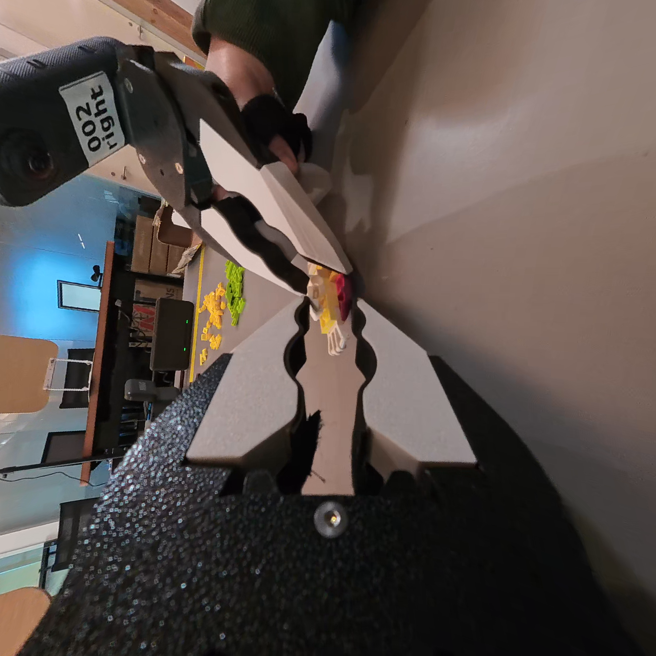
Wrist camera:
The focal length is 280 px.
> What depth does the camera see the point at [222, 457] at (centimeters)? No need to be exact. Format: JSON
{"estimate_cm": 6}
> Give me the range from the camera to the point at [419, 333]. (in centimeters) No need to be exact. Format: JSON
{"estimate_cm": 12}
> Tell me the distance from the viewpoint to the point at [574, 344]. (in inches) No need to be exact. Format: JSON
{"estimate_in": 3}
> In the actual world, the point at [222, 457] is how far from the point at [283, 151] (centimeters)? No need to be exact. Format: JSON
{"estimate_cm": 15}
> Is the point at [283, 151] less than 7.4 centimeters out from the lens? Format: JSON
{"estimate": false}
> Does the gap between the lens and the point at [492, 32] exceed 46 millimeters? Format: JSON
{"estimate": true}
